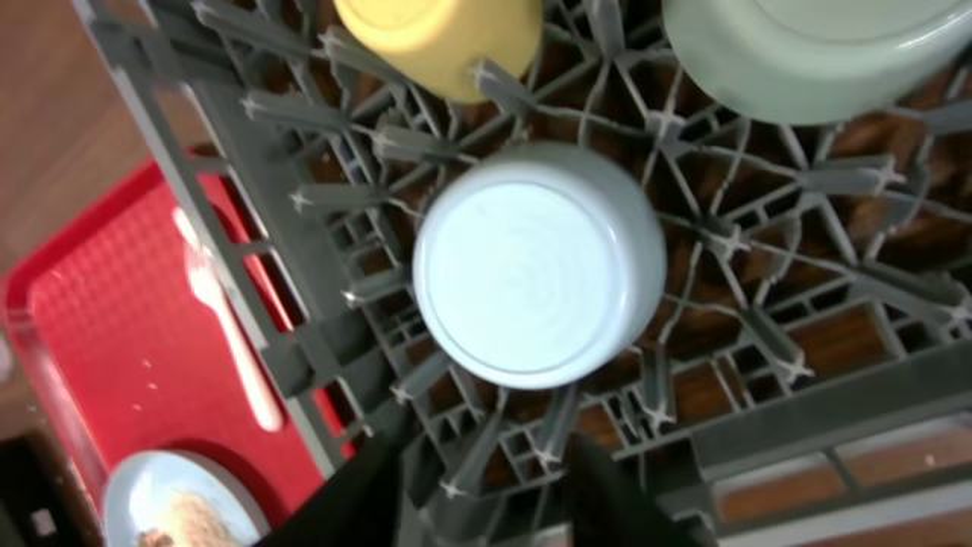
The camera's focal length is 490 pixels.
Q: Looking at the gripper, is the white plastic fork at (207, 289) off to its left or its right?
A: Left
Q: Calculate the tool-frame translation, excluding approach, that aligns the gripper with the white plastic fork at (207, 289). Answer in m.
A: 0.21 m to the left, 0.09 m down
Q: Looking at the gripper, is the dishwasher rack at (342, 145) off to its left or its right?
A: Left
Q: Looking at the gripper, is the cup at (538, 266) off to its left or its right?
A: Right
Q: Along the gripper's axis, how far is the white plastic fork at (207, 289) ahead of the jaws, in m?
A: 0.25 m
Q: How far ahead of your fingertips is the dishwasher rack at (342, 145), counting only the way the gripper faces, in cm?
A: 24 cm
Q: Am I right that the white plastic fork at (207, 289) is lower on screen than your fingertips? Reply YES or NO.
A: NO
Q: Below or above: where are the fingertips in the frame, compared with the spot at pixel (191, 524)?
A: Above
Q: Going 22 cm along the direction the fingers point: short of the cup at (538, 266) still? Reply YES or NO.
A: NO
